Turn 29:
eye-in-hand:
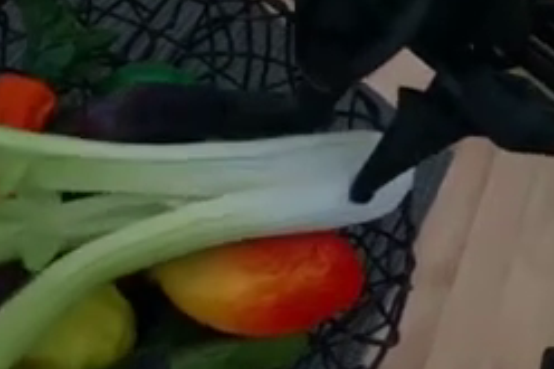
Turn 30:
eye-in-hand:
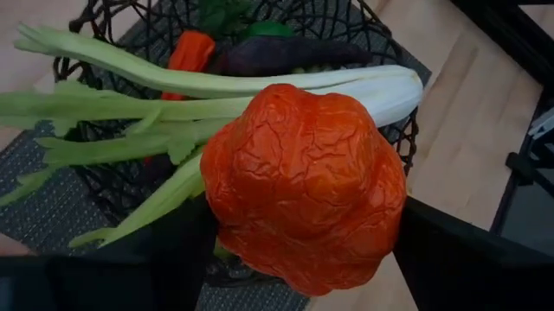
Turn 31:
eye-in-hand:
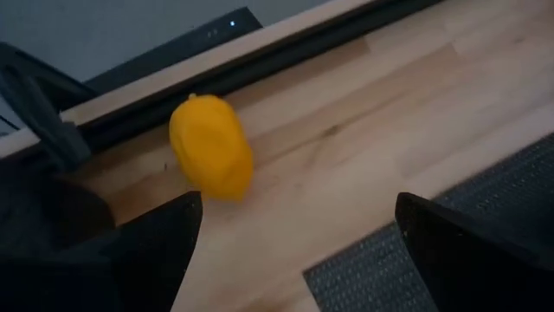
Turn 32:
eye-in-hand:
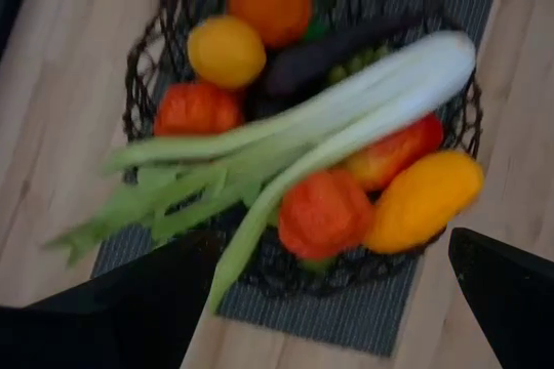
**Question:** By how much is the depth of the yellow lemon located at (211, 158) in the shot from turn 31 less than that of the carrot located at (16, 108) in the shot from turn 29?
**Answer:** 8.2 in

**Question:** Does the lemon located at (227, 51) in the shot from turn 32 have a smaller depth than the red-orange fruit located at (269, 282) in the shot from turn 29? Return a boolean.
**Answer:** True

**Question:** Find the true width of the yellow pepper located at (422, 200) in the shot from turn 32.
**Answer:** Around 2.2 in

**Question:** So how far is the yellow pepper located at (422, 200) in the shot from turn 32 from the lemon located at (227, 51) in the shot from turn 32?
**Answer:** Around 7.6 in

